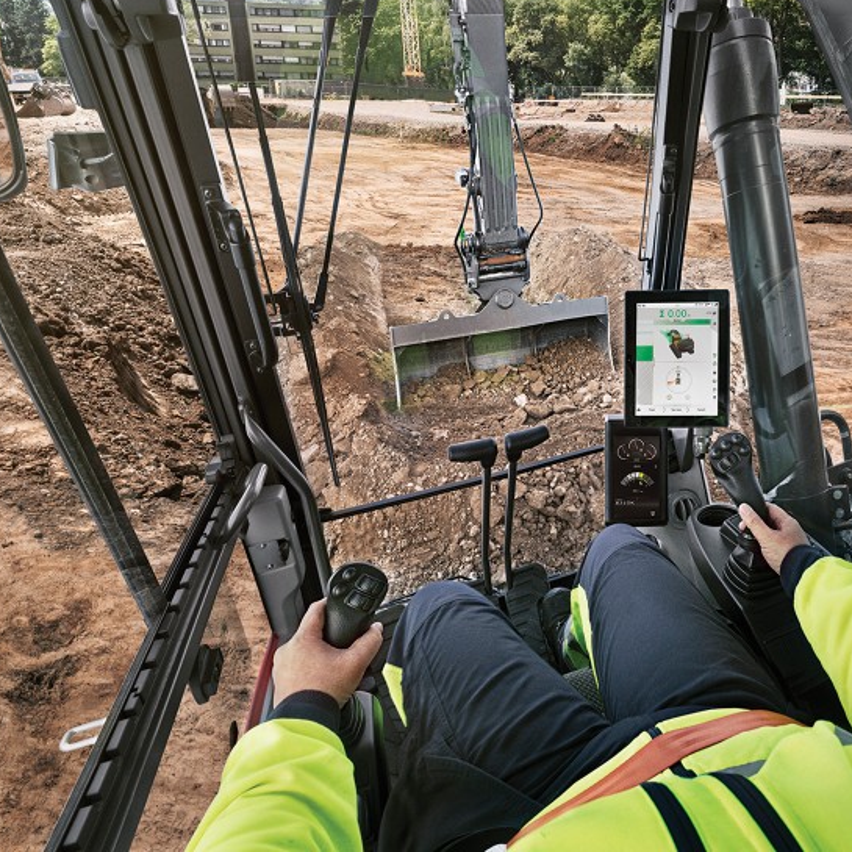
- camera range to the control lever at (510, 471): 1.65 meters.
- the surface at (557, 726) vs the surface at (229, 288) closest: The surface at (557, 726).
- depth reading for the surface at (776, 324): 1.52 meters.
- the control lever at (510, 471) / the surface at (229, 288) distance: 0.71 meters.
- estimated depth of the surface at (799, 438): 1.53 meters.
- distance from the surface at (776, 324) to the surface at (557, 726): 0.94 meters.
